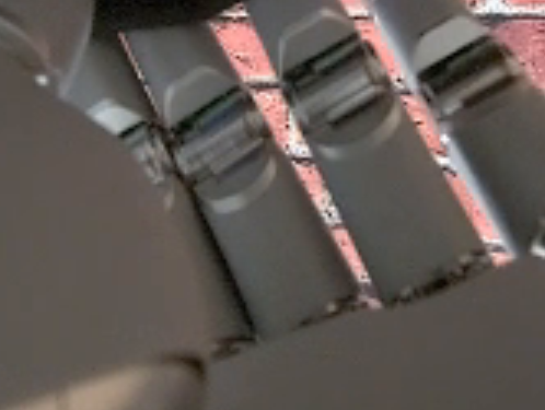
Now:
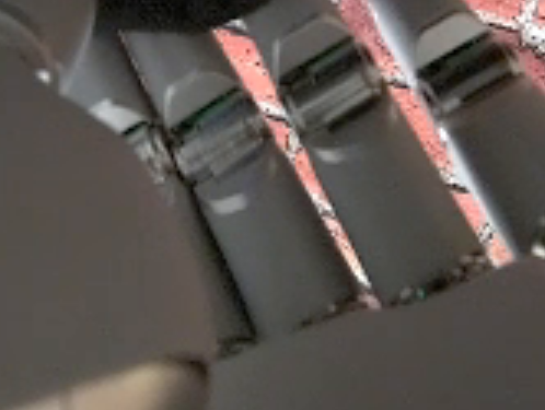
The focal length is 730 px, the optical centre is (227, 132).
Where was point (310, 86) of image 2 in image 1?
moved
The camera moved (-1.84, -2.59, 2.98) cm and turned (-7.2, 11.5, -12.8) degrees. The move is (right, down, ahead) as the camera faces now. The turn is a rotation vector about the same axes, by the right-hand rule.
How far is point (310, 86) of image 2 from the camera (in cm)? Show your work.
Same point in image 1: it moved, so can't triangulate
Depth by eye ≈ 12.3 cm
